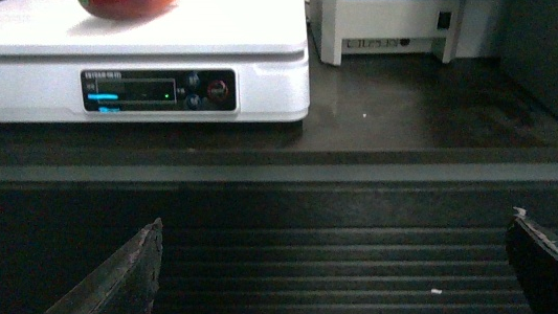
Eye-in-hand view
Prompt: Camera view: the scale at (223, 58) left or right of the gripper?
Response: left

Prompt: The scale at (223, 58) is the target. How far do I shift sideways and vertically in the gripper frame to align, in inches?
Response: left: 2.7 in, down: 1.8 in

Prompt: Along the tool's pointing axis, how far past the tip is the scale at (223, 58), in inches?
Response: 10.2 in

